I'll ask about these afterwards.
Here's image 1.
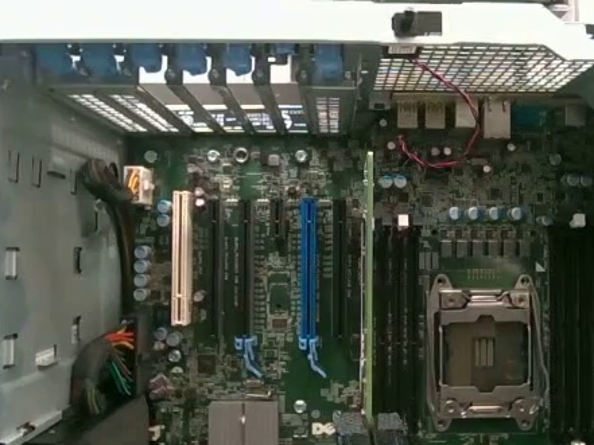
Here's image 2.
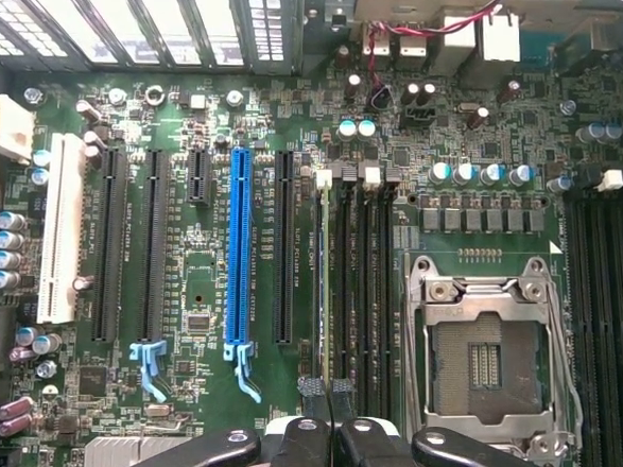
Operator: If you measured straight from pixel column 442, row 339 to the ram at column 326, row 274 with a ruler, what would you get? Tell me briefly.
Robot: That's roughly 2.5 inches.
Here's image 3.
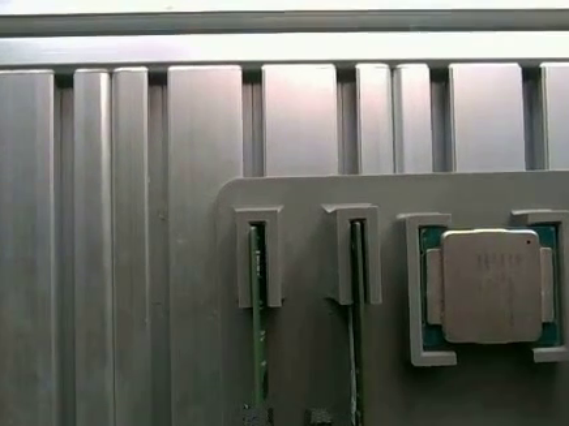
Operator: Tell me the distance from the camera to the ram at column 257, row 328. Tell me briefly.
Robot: The depth is 7.2 inches.
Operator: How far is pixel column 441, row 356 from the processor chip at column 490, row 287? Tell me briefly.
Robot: Close to 1.3 inches.
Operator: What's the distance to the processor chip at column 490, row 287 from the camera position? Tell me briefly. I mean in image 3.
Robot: Somewhere near 7.7 inches.
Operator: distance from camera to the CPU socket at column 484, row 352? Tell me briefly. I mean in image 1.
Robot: About 13.3 inches.
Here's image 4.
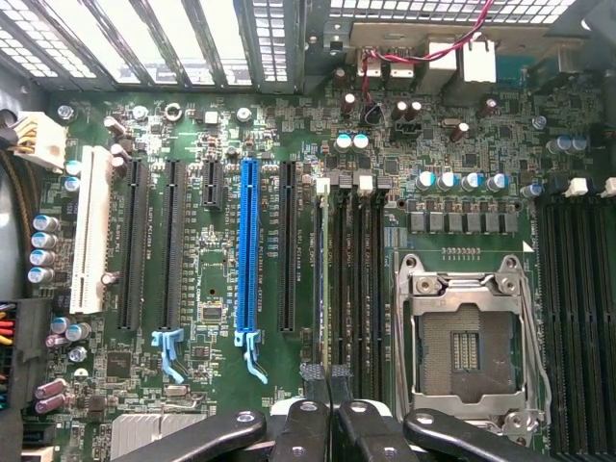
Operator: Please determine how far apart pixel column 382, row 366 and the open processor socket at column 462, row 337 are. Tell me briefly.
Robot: Just about 1.8 inches.
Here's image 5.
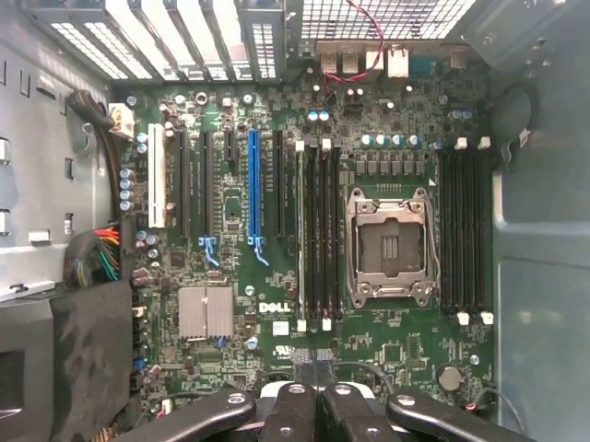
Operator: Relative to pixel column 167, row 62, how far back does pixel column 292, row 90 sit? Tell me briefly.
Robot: Looks like 1.8 inches.
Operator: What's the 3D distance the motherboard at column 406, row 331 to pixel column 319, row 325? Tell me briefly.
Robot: approx 3.1 inches
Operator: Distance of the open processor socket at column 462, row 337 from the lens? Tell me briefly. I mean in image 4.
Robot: 7.9 inches, roughly.
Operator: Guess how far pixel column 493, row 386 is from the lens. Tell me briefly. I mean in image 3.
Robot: I'd say 8.2 inches.
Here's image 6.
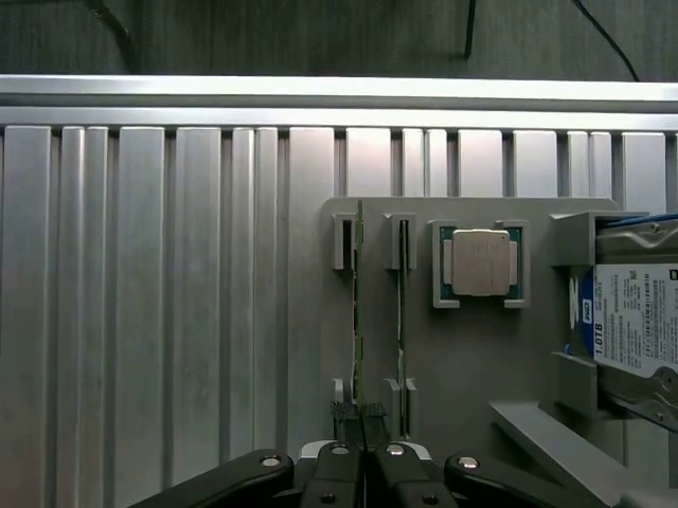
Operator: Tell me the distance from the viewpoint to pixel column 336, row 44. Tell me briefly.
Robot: Looks like 45.4 inches.
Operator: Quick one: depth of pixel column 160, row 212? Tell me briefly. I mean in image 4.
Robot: 8.2 inches.
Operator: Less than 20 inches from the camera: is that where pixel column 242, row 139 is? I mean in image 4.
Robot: Yes.
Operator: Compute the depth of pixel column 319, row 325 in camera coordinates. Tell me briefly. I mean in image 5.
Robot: Roughly 12.1 inches from the viewpoint.
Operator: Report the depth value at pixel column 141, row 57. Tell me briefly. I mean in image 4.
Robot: It's about 7.3 inches away.
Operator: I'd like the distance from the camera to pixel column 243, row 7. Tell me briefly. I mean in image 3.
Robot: Estimated at 8.7 inches.
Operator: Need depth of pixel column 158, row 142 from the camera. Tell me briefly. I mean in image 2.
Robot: It's roughly 8.1 inches from the lens.
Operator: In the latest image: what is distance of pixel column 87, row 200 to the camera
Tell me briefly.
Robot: It's roughly 11.3 inches from the lens.
